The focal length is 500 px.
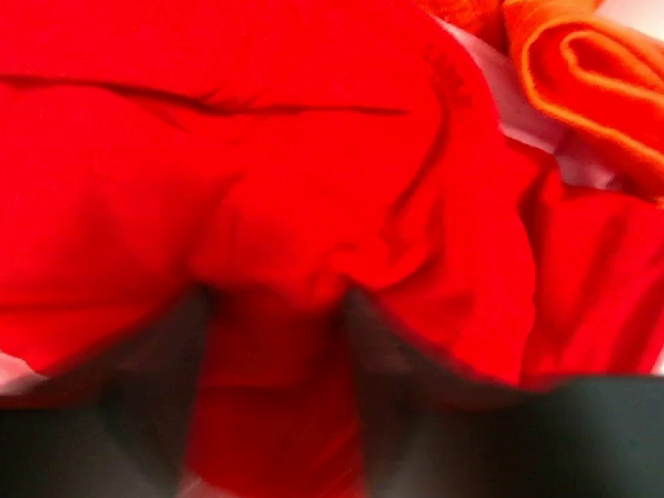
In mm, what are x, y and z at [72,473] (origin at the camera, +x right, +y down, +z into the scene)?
(-32, 28, 60)

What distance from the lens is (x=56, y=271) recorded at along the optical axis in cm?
12.6

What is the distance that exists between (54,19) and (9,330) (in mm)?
84

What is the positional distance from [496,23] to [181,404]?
0.15 metres

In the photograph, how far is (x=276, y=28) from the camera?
0.468 feet

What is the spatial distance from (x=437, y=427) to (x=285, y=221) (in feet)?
0.29

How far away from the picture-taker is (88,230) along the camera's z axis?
0.13 meters

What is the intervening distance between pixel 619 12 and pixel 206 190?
18.2 centimetres

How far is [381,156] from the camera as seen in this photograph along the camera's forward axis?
146 mm

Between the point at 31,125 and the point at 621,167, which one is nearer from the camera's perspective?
the point at 31,125

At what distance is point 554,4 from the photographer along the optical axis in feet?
0.48

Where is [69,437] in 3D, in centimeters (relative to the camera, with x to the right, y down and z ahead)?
(-3.2, 2.3, 5.8)

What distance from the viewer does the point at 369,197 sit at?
145 millimetres

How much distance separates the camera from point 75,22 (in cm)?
13.0

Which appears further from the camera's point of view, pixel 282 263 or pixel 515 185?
pixel 515 185

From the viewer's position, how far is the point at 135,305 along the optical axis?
0.13 metres

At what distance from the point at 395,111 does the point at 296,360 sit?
0.253ft

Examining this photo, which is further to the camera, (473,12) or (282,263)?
(473,12)

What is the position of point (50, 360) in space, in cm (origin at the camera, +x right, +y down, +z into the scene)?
(-7.4, 3.0, 12.7)

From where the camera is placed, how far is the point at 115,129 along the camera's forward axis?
0.13 meters
